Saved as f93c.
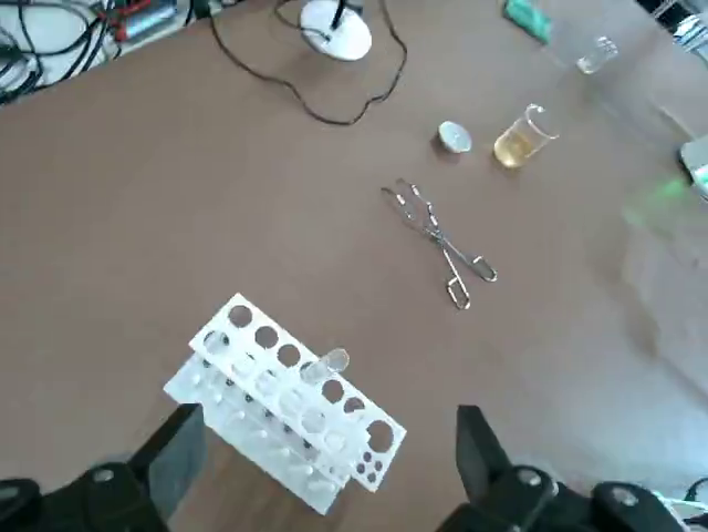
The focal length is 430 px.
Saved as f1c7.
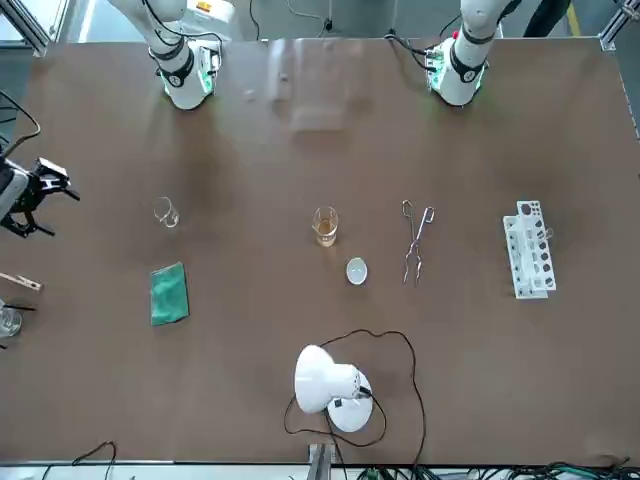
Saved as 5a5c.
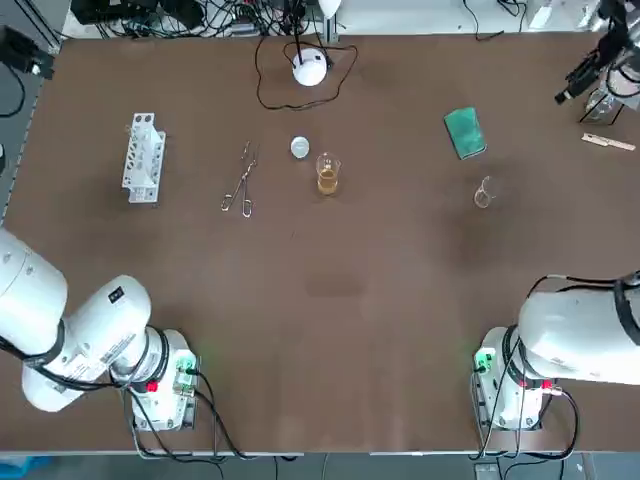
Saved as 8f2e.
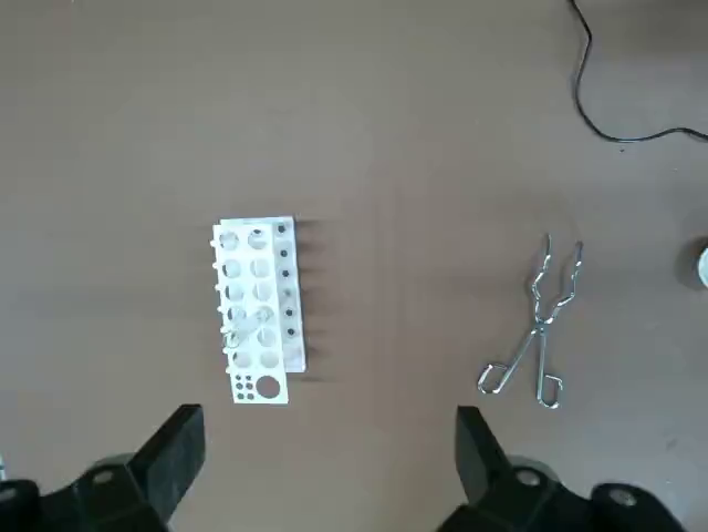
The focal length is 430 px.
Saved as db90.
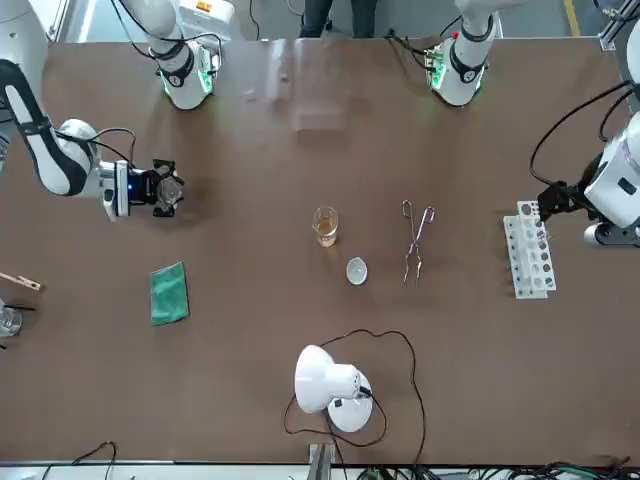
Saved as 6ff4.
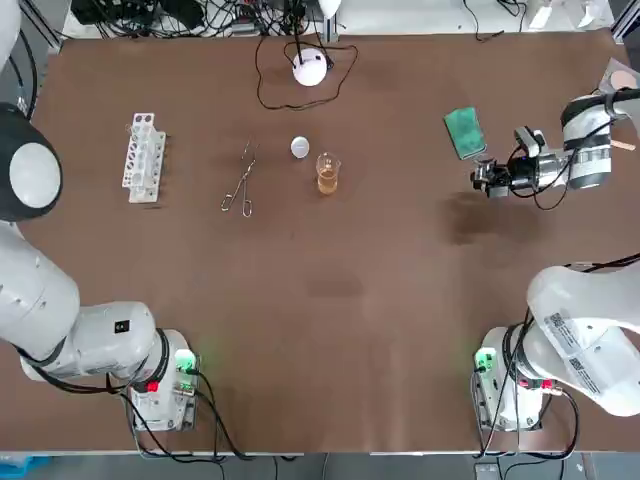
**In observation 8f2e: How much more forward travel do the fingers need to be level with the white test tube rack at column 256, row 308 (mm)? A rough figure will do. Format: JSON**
{"answer_mm": 343}

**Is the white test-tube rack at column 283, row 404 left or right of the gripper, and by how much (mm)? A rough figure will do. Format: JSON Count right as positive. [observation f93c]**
{"right_mm": -63}

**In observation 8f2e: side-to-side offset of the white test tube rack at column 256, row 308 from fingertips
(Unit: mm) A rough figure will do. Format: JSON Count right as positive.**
{"right_mm": -113}

